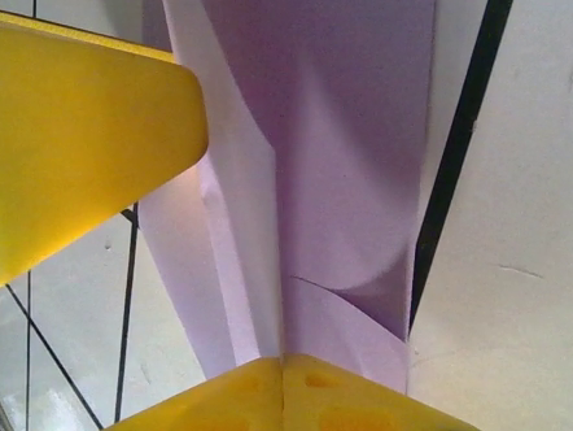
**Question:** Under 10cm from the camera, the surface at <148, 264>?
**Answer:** nope

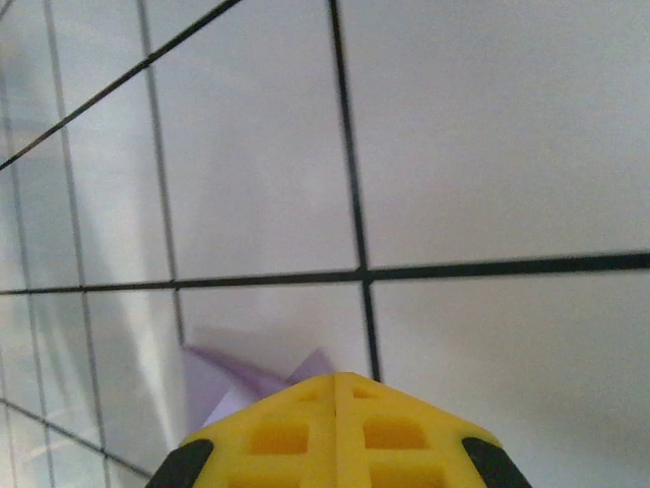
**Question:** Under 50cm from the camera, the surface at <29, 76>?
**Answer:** yep

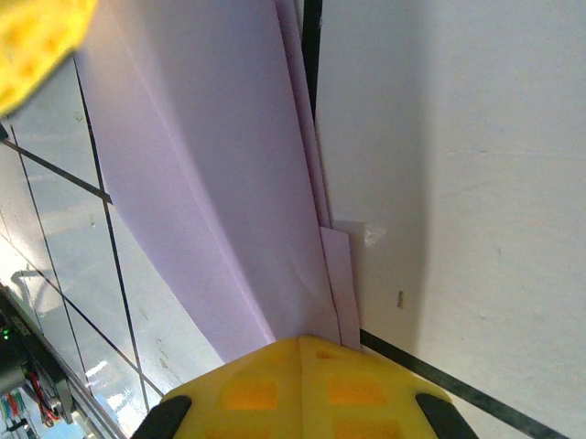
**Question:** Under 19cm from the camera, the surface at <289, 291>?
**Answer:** yep

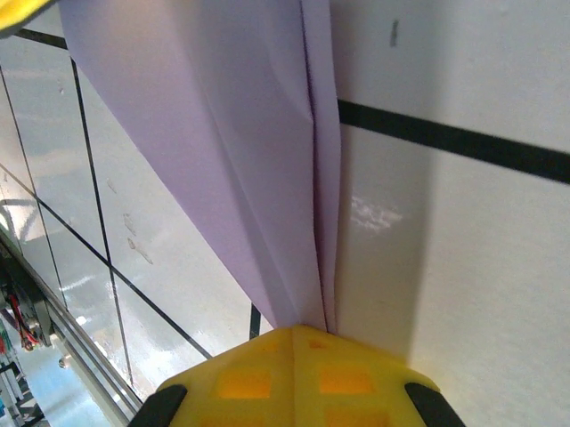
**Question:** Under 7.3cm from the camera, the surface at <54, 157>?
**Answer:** nope

